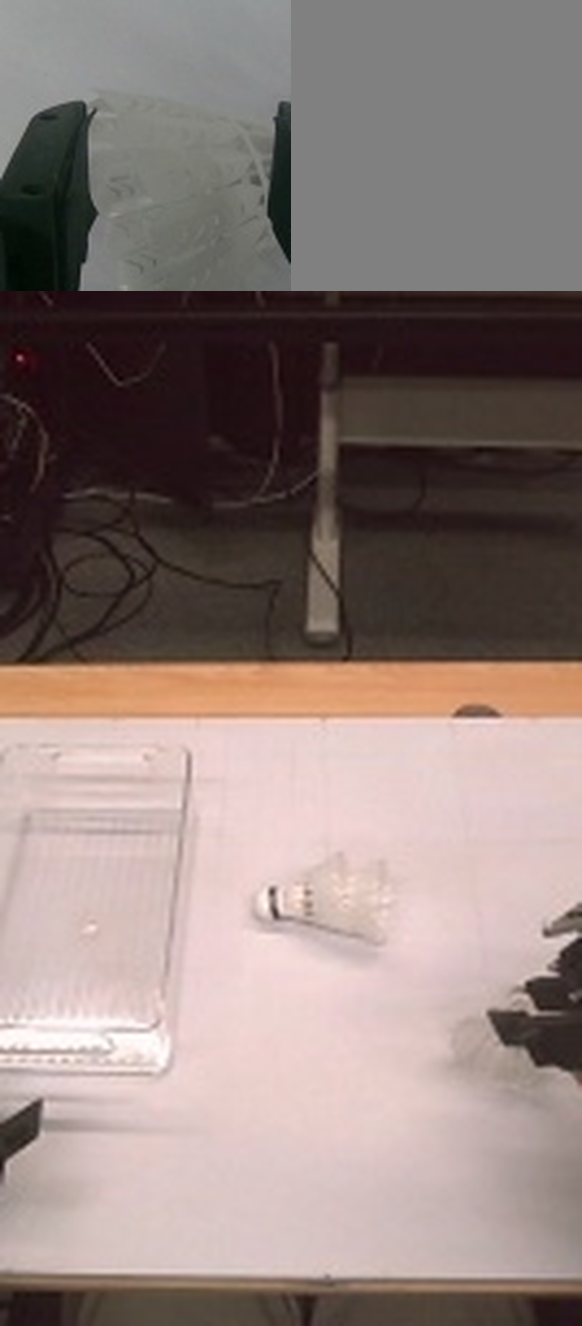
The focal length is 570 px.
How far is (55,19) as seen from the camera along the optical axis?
193 millimetres

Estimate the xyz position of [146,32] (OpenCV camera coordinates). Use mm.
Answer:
(0, -38, 189)

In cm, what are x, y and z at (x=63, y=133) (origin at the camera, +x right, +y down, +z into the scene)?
(-1.4, -0.2, 9.3)

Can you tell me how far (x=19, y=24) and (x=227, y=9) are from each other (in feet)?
0.233

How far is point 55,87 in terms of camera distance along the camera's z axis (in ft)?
0.610

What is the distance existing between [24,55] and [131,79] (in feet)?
0.123

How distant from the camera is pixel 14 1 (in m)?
0.196

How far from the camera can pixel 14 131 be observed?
7.18 inches

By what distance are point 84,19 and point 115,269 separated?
3.32 inches

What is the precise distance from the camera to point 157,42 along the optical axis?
7.39 inches

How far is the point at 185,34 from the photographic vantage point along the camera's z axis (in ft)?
0.616

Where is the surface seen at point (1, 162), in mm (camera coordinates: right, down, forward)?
(-46, 5, 180)

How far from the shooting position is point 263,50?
184 mm

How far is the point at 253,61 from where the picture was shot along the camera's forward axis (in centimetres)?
18.3

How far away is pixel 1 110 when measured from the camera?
185 millimetres
